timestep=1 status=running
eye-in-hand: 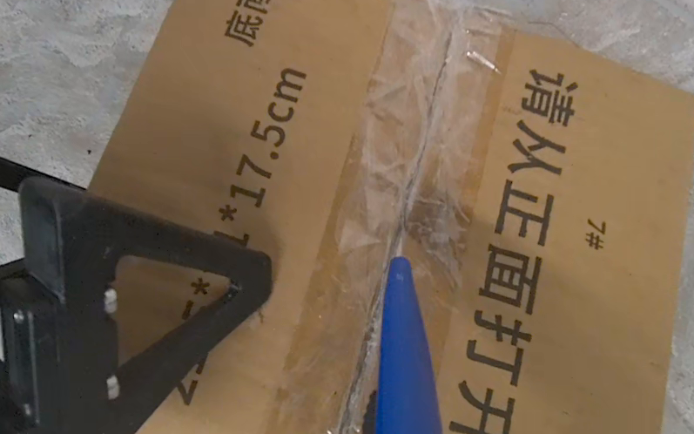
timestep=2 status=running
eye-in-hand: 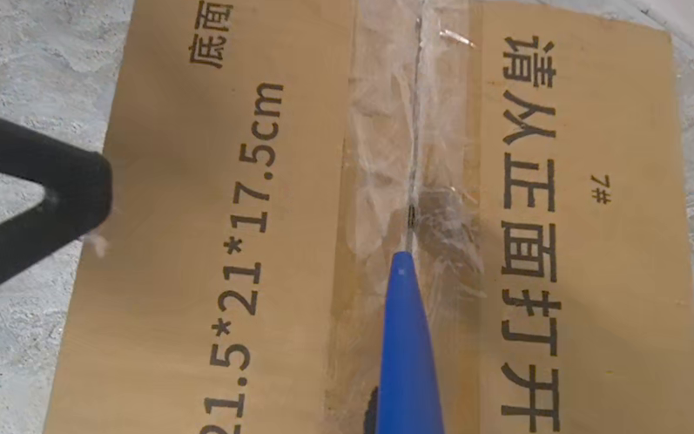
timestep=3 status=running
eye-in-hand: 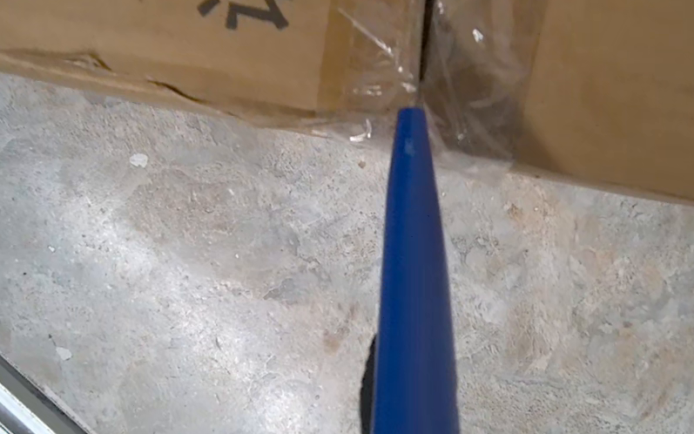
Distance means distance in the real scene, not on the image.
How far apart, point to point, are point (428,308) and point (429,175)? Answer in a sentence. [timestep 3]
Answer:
It comes to 2.5cm.
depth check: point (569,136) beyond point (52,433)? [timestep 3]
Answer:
no
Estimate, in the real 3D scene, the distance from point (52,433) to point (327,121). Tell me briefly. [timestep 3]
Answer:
Just about 29.1cm.
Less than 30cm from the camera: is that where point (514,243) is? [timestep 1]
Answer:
yes
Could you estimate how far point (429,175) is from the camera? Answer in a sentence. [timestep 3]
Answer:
It's 10.7cm away.
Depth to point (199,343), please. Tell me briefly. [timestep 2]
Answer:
Somewhere near 18.3cm.
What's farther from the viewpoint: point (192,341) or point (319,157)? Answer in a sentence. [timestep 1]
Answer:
Point (319,157) lies farther out.
